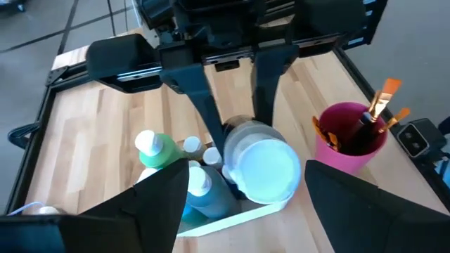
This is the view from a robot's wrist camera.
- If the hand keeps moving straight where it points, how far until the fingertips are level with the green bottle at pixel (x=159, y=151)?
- 0.164 m
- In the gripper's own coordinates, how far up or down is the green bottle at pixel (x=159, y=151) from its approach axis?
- 0.070 m down
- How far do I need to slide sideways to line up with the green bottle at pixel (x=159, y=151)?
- 0.095 m to the left
